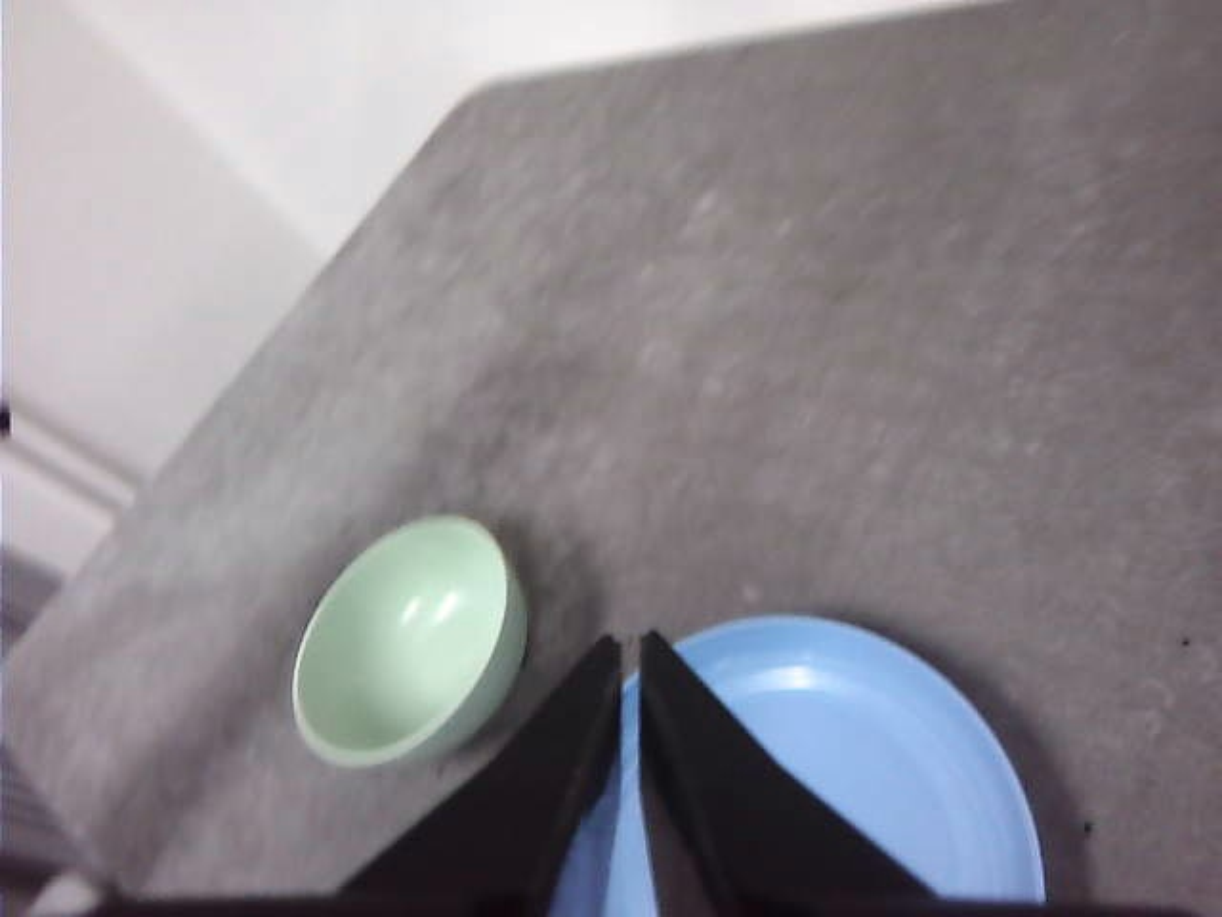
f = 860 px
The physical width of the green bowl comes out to 5.3 in.
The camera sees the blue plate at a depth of 13.9 in.
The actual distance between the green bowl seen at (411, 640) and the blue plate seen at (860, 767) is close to 10.7 in.
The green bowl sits 20.0 in from the camera.
